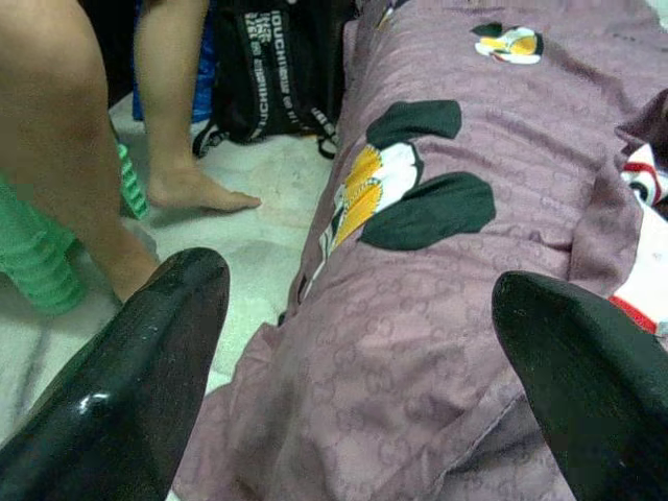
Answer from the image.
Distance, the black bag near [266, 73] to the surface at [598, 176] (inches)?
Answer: about 36.5 in
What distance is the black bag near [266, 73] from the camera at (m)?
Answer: about 1.060 m
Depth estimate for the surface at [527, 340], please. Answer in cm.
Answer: about 8.8 cm
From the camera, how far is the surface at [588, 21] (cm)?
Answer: about 69.0 cm
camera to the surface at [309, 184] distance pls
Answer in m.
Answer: about 1.053 m
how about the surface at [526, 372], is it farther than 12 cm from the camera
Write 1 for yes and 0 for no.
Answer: 0
